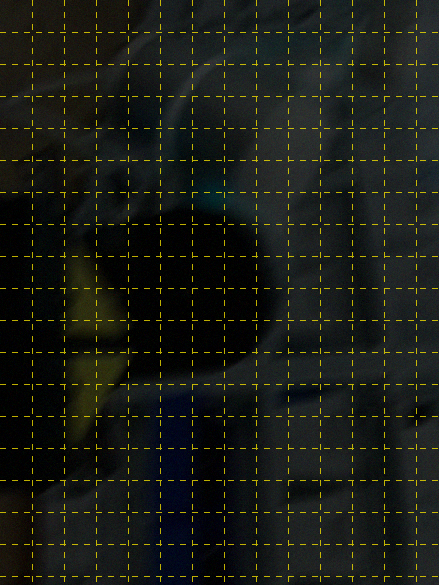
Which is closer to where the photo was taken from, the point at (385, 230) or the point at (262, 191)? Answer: The point at (262, 191).
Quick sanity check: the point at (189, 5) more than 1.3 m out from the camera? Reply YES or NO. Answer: YES.
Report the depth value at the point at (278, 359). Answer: 1.61 m.
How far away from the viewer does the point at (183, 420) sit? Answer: 1.50 m.
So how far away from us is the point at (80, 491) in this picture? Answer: 1.54 m.
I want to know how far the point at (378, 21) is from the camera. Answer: 0.53 m.
